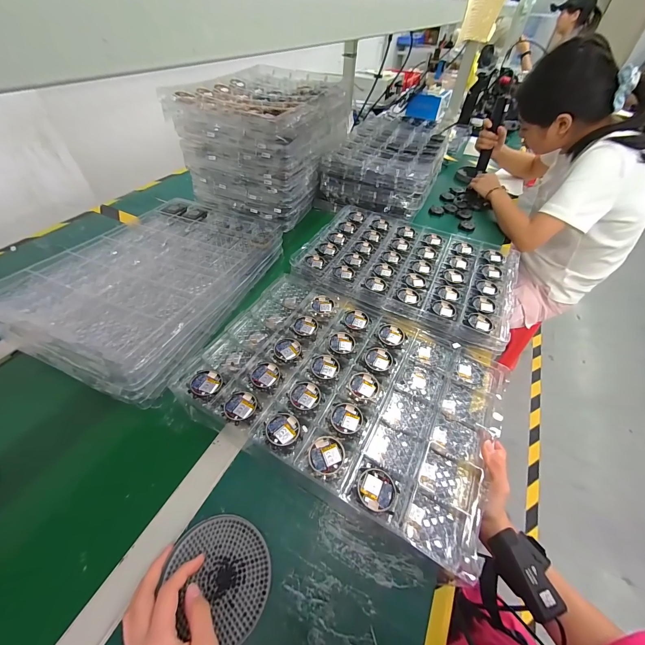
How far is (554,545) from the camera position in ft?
3.520

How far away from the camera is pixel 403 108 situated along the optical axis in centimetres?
151.1

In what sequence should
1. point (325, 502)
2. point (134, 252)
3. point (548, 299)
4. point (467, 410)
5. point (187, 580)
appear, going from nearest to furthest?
1. point (187, 580)
2. point (325, 502)
3. point (467, 410)
4. point (134, 252)
5. point (548, 299)

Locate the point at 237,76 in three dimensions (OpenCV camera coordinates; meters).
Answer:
(-0.237, -0.688, 0.801)

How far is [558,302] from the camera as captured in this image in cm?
92.1

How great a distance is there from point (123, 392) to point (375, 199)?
2.468 feet

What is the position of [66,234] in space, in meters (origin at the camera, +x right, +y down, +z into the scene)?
(-0.652, -0.226, 0.731)

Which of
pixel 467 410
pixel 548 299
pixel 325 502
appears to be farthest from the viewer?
pixel 548 299

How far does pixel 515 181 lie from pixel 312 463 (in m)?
1.232

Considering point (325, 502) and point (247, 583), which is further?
point (325, 502)

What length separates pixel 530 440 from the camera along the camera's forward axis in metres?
1.178

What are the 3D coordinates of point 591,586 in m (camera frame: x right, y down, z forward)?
(0.894, 0.877, 0.954)

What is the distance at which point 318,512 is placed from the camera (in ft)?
1.185

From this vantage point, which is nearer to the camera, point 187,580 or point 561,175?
point 187,580

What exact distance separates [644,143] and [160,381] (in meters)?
1.105

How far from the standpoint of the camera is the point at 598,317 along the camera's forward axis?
171.6 cm

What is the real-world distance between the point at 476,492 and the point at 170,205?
0.818 m

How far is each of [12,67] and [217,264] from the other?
0.403 meters

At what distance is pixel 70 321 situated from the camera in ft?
1.373

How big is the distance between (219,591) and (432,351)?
1.413ft

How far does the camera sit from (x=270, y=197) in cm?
73.5

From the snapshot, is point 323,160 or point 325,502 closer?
point 325,502

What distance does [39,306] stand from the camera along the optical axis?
0.445 m
